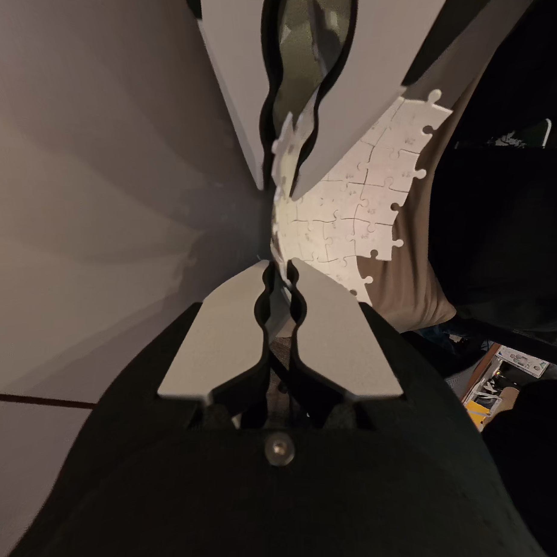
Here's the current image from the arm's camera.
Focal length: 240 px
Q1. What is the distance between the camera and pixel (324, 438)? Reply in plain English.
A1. Pixel (324, 438) lies at roughly 0.05m from the camera.

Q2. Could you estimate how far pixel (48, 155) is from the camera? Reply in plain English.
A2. Pixel (48, 155) appears at a camera distance of 0.09m.

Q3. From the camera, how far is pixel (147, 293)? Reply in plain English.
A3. The distance from the camera to pixel (147, 293) is 0.14m.

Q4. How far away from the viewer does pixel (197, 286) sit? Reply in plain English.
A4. The camera sees pixel (197, 286) at a depth of 0.15m.

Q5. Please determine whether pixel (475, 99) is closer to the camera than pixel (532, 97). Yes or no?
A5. No.

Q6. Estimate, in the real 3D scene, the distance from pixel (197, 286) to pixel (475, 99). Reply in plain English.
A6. Going straight from pixel (197, 286) to pixel (475, 99) covers 0.31m.

